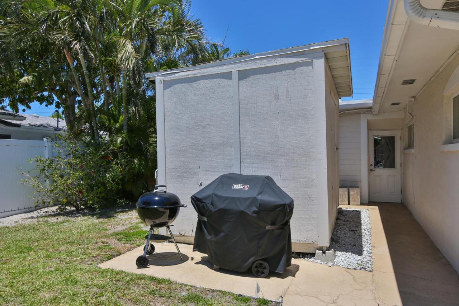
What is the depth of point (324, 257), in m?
4.371
